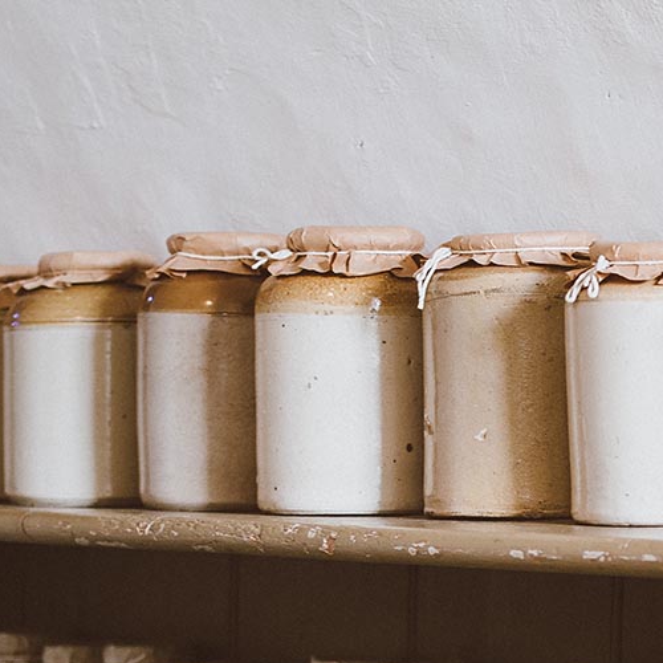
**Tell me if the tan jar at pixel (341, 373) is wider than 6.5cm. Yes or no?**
yes

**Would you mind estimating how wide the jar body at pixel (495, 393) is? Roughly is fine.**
approx. 9cm

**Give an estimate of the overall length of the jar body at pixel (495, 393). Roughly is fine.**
approx. 16cm

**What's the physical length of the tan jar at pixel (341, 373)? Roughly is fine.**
approx. 19cm

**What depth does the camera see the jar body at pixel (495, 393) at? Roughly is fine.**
approx. 158cm

